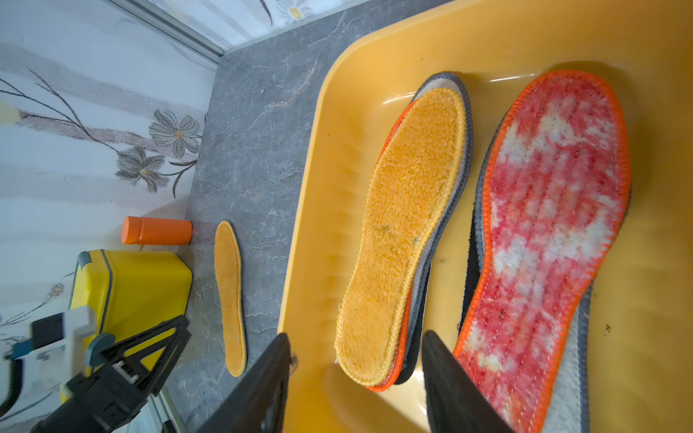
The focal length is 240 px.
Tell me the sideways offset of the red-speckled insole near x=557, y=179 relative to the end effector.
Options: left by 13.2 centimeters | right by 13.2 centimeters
right by 13.2 centimeters
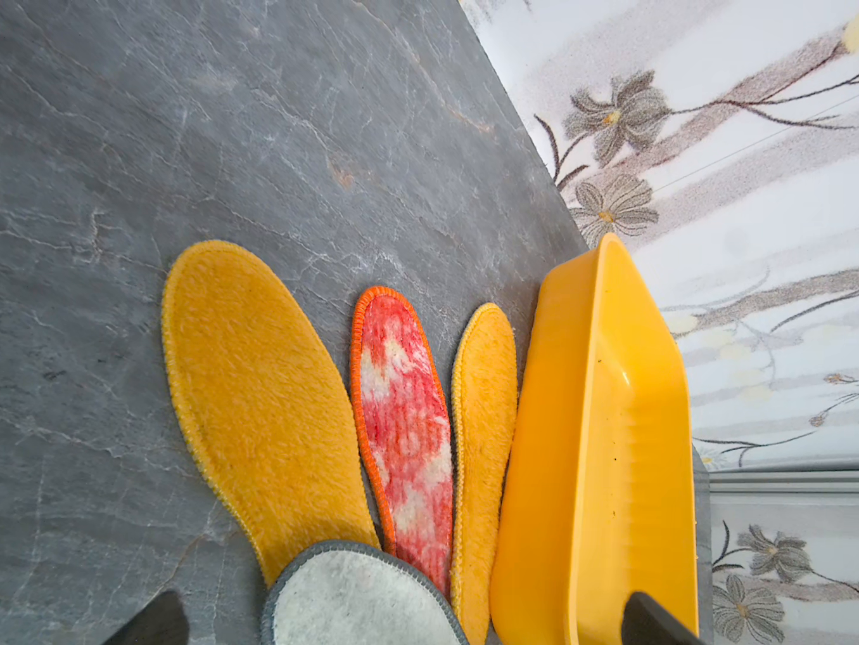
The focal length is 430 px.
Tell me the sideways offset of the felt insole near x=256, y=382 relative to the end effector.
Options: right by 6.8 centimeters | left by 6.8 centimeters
left by 6.8 centimeters
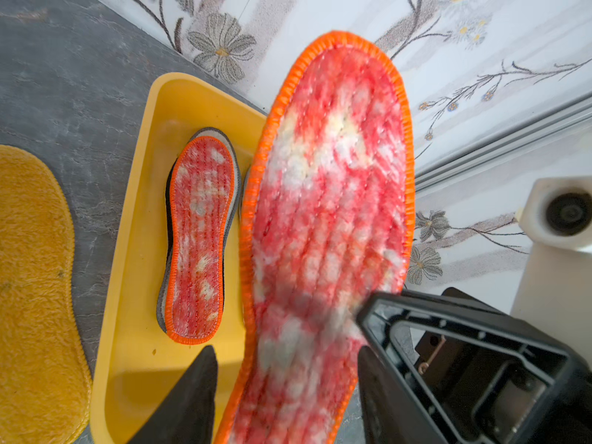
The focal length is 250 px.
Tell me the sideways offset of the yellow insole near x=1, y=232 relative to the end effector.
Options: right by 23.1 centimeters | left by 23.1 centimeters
left by 23.1 centimeters
